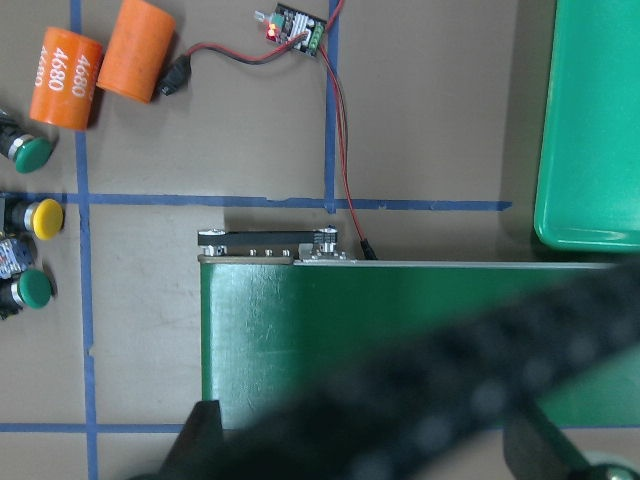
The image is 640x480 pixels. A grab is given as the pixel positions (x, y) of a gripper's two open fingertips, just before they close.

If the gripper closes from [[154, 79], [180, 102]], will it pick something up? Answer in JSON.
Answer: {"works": true}

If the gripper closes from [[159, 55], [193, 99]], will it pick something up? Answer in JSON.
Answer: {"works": true}

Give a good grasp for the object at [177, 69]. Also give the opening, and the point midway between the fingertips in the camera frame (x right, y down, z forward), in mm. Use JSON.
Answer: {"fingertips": [[161, 65], [193, 87]], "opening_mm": 35, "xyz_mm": [-137, -157, 440]}

